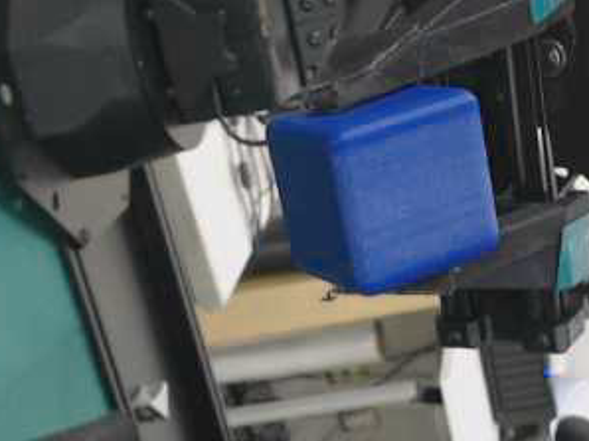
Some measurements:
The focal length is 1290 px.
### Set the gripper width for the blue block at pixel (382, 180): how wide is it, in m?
Approx. 0.048 m.

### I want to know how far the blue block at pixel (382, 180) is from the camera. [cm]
Approx. 28.4 cm.

